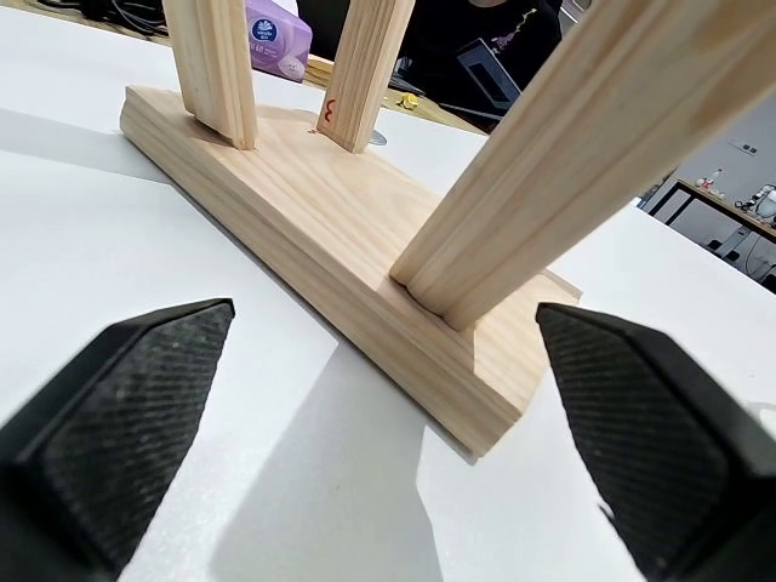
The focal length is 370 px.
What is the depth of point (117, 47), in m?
0.295
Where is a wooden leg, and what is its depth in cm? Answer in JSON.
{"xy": [363, 60], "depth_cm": 23.3}
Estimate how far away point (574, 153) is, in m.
0.097
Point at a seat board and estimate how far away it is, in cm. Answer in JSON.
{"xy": [308, 212], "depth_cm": 16.5}
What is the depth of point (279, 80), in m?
0.401
